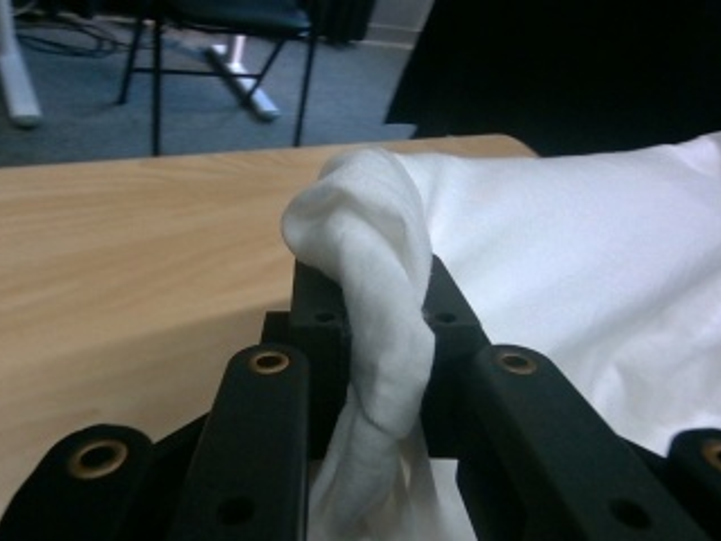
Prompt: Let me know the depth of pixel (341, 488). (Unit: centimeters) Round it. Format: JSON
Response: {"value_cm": 8}

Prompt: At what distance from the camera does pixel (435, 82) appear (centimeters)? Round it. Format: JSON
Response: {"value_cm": 143}

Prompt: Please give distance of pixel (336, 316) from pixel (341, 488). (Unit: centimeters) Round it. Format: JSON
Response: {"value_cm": 3}

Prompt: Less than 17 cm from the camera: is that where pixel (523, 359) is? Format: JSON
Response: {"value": true}

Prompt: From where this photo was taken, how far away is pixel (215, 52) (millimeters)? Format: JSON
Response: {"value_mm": 1931}

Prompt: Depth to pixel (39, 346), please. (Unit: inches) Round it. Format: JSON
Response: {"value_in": 9}

